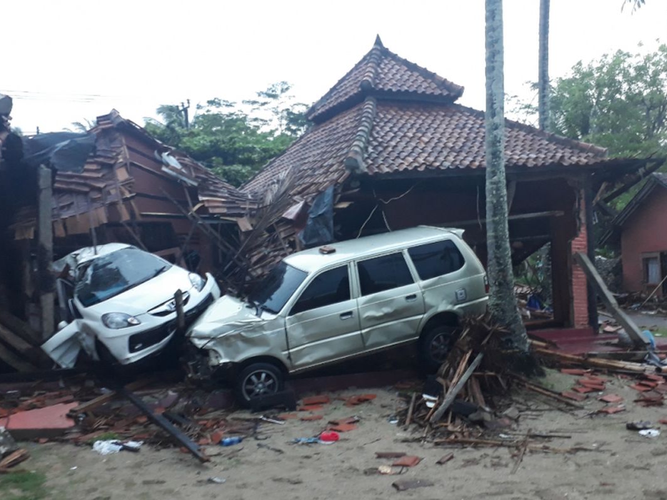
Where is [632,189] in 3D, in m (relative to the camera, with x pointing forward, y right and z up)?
(30.86, 13.74, 2.80)

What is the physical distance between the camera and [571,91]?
31.3 meters

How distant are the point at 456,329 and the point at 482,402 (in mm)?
1638

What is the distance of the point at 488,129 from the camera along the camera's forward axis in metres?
9.93

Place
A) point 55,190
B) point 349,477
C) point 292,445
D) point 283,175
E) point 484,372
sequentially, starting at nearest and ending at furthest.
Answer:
point 349,477, point 292,445, point 484,372, point 55,190, point 283,175

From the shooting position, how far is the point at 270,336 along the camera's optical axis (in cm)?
856

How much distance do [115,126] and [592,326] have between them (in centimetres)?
1056

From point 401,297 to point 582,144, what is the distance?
659 cm

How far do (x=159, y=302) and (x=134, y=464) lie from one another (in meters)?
3.30

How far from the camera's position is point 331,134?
15.8 metres

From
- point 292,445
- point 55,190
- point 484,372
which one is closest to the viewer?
point 292,445

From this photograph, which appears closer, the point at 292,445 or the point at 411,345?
the point at 292,445

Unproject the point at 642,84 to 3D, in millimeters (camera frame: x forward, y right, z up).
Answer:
(31845, 14658, 7850)

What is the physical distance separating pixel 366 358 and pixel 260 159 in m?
18.0

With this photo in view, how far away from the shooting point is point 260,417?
319 inches

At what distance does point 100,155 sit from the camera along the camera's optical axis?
1346 cm

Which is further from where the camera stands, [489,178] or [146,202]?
[146,202]

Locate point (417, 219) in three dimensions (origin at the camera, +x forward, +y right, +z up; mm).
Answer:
(13076, 1634, 604)

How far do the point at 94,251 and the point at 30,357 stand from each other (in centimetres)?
194

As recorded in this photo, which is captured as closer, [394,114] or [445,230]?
[445,230]

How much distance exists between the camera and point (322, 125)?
17577 millimetres

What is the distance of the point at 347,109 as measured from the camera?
655 inches

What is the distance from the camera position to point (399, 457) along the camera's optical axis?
6.53m
